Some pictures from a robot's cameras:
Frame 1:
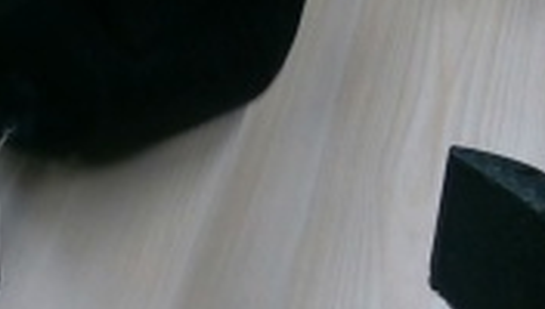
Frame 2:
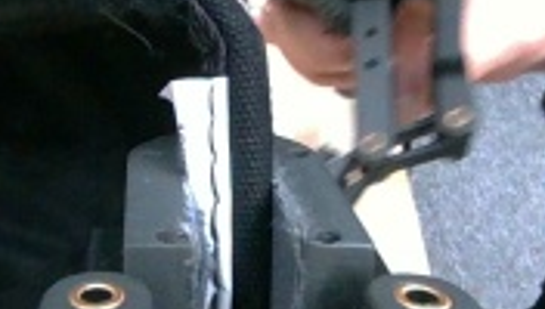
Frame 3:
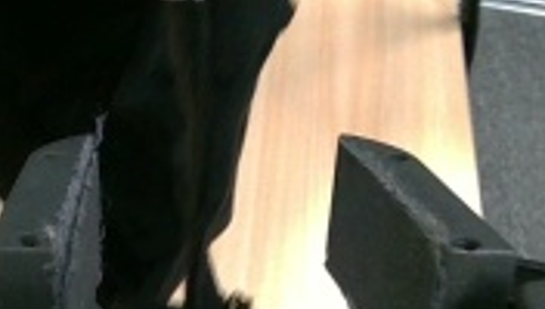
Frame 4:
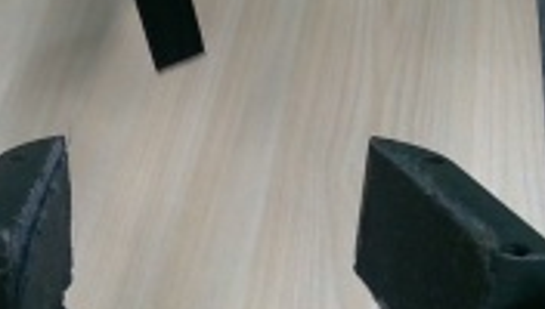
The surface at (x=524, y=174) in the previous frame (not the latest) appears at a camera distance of 1.249 m.
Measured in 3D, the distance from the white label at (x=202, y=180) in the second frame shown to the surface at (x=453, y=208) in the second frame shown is 1.179 m.
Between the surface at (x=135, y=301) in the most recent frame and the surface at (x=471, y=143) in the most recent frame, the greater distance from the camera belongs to the surface at (x=471, y=143) in the most recent frame.
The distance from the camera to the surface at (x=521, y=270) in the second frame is 1.190 m.
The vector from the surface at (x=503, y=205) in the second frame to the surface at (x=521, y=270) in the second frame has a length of 0.121 m.
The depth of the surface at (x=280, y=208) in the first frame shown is 0.237 m.
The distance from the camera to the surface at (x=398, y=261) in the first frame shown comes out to 0.232 m.
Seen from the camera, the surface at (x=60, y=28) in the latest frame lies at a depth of 0.290 m.
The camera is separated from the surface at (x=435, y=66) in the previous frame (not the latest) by 0.390 m.
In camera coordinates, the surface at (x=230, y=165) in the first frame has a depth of 0.245 m.
